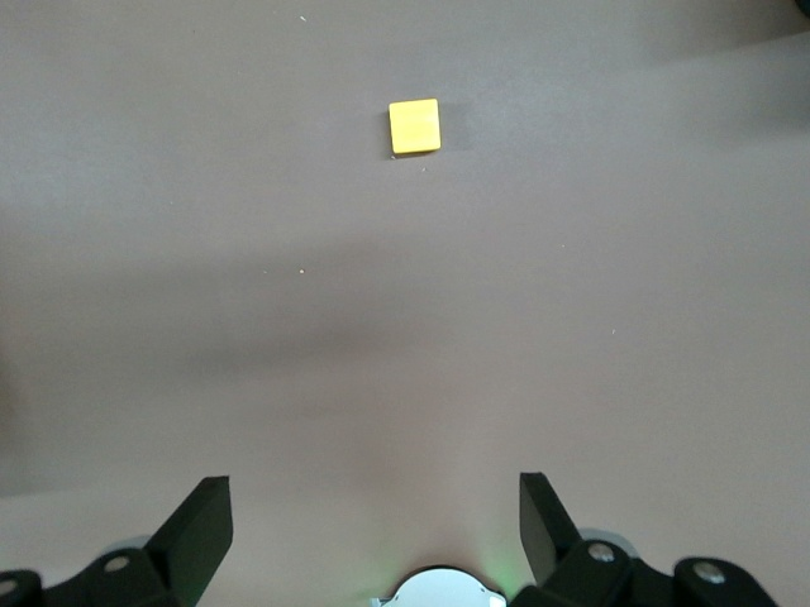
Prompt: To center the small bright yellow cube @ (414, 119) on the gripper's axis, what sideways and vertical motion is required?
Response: You'd move 21mm right and 211mm up.

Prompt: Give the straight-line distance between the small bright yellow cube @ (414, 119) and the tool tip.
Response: I estimate 425mm.

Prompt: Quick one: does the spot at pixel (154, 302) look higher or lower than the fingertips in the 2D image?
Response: In the 2D image, the spot at pixel (154, 302) appears higher than the fingertips.

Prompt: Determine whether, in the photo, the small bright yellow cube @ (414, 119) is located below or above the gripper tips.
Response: In the photo, the small bright yellow cube @ (414, 119) is above the gripper tips.

